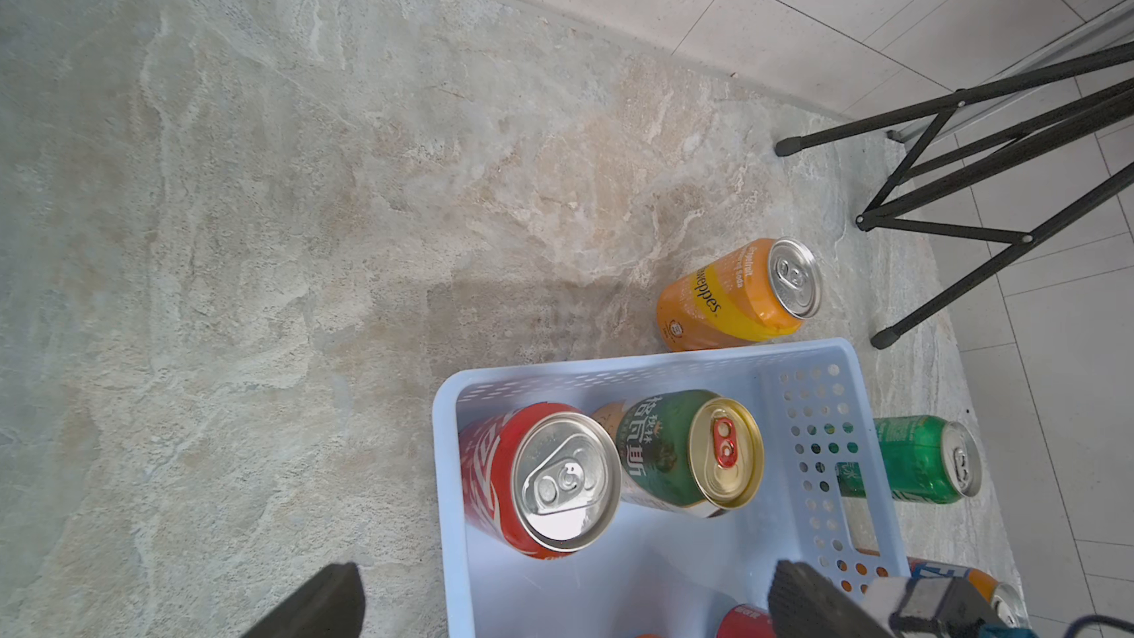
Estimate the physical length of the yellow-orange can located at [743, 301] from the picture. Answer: 5 in
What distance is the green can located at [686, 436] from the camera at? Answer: 9 in
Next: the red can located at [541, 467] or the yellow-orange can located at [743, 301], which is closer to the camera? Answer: the red can
